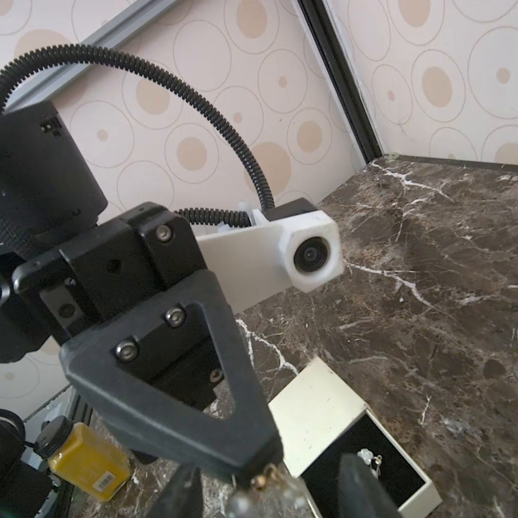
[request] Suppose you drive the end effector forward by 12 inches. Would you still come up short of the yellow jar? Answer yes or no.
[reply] No.
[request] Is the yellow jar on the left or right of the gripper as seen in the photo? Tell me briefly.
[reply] left
